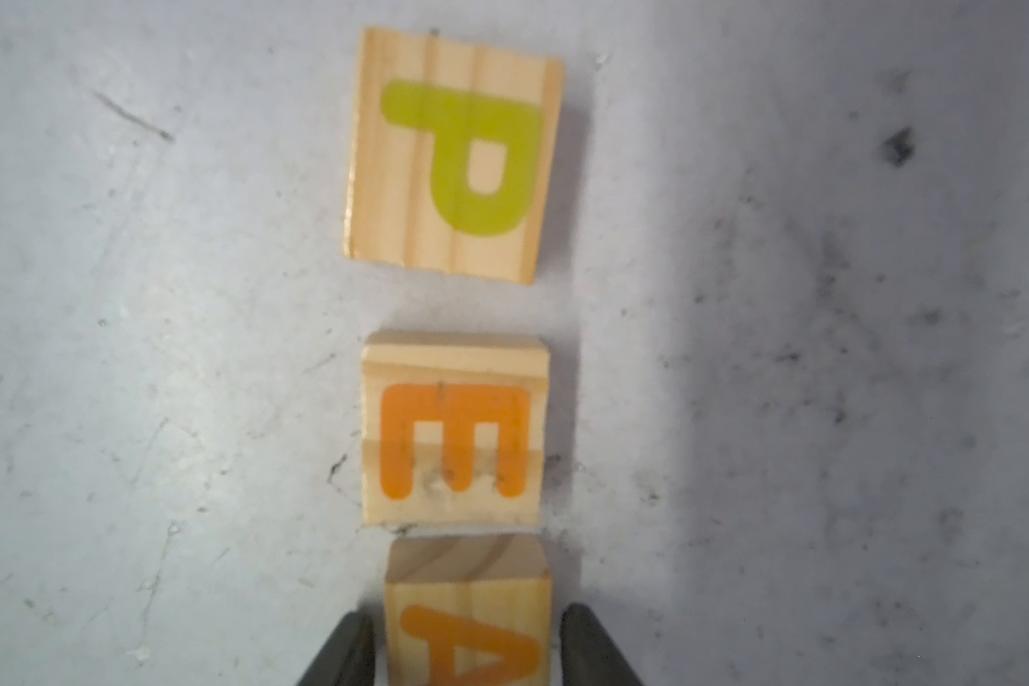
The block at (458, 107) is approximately 3 cm in width.
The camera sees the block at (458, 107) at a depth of 7 cm.
